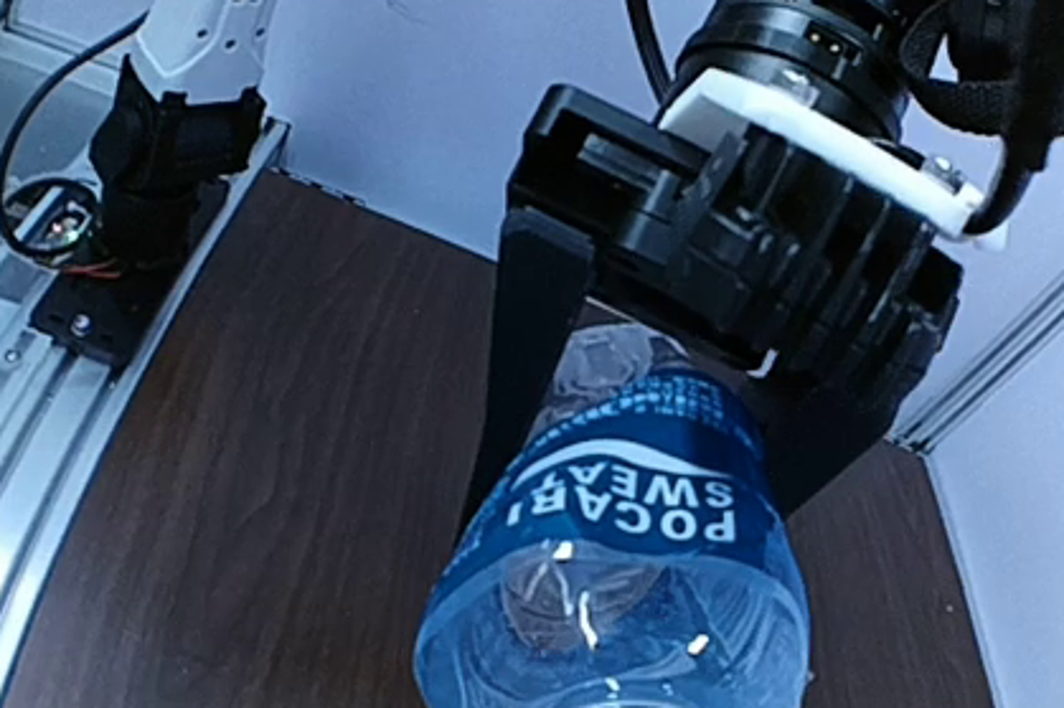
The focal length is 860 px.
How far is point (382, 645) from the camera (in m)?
0.435
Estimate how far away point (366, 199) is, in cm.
71.7
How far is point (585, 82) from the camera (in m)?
0.641
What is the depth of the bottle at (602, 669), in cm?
12.6
